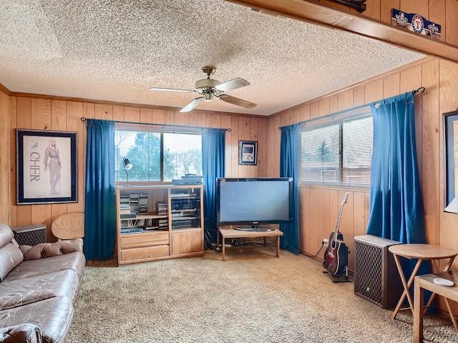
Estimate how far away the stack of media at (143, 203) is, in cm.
434.4
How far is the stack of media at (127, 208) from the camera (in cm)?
409.8
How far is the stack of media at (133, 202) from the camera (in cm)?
428.5
